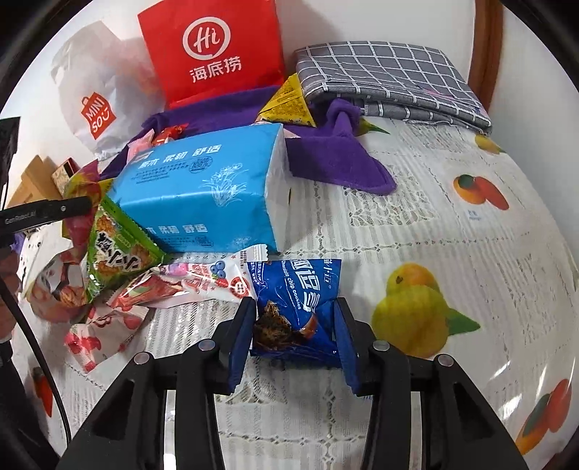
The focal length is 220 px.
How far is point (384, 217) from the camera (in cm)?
16.3
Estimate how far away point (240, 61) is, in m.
0.262
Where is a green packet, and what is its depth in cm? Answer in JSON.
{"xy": [121, 250], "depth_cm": 12.9}
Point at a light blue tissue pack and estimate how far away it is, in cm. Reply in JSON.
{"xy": [214, 191], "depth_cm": 11.5}
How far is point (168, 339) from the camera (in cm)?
12.2
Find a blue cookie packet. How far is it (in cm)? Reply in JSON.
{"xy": [296, 293], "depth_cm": 10.8}
